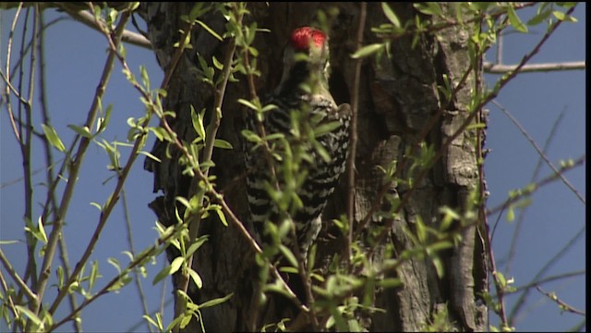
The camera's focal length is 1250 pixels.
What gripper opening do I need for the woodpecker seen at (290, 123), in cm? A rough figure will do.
~7 centimeters
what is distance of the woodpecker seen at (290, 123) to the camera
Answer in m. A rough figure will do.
~0.80 meters
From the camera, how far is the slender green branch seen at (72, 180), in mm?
~683 millimeters
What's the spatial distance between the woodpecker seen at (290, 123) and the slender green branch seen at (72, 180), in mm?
~172 millimeters
